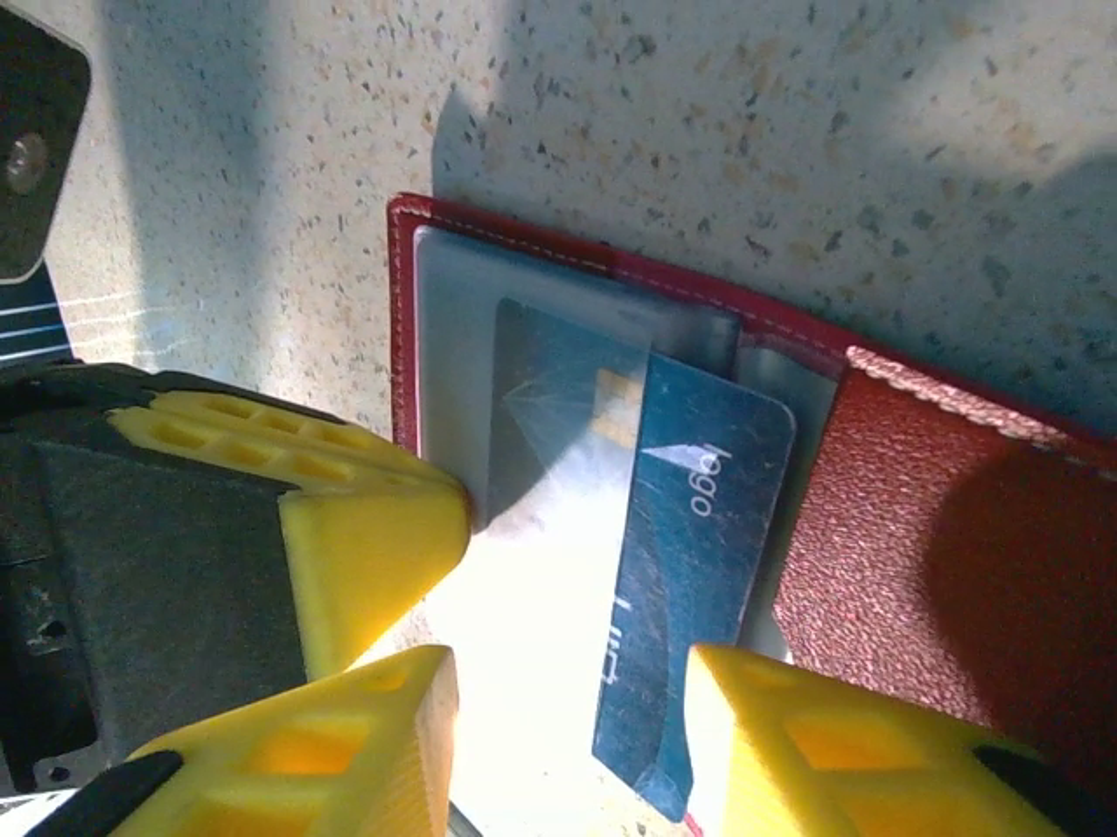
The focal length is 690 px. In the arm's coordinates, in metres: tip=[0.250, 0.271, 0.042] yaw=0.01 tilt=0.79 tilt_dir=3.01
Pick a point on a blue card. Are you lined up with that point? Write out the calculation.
Blue card: pixel (690, 578)
Where the gripper would land if lowered straight down: (676, 604)
Error right in the picture ≈ 0.002 m
Error up in the picture ≈ 0.006 m
Picture right, in the arm's axes = (cos(yaw), sin(yaw)) = (cos(0.01), sin(0.01)) = (1.000, 0.010)
Picture up, in the arm's axes = (-sin(yaw), cos(yaw)) = (-0.010, 1.000)
Move = error right × picture right + error up × picture up = 0.002 × (1.000, 0.010) + 0.006 × (-0.010, 1.000) = (0.002, 0.006) m
Target = tip + move = (0.250, 0.271) + (0.002, 0.006) = (0.252, 0.277) m
Distance to move = √(0.002² + 0.006²) = 0.006 m
Lined up (within 0.02 m)? 0.006 < 0.02, so yes
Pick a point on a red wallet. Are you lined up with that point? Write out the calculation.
Red wallet: pixel (943, 522)
Where the gripper would land if lowered straight down: (676, 604)
Error right in the picture ≈ 0.034 m
Error up in the picture ≈ 0.026 m
Picture right, in the arm's axes = (cos(yaw), sin(yaw)) = (cos(0.01), sin(0.01)) = (1.000, 0.010)
Picture up, in the arm's axes = (-sin(yaw), cos(yaw)) = (-0.010, 1.000)
Move = error right × picture right + error up × picture up = 0.034 × (1.000, 0.010) + 0.026 × (-0.010, 1.000) = (0.034, 0.026) m
Target = tip + move = (0.250, 0.271) + (0.034, 0.026) = (0.284, 0.297) m
Distance to move = √(0.034² + 0.026²) = 0.043 m
Lined up (within 0.02 m)? 0.043 ≥ 0.02, so no
